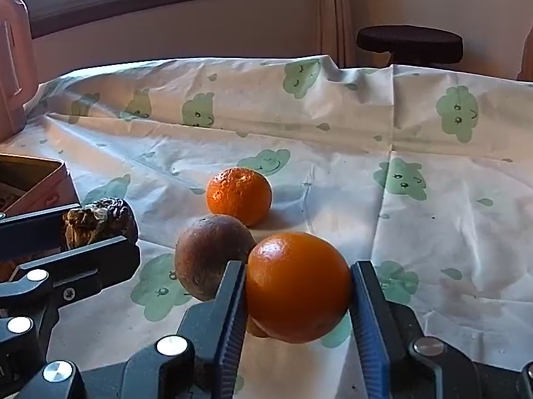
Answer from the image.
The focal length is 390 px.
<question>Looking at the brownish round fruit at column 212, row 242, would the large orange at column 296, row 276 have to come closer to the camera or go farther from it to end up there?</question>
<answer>farther</answer>
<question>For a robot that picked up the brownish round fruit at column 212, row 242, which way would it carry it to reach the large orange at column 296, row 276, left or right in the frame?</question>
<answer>right</answer>
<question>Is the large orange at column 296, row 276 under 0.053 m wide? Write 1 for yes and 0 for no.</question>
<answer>1</answer>
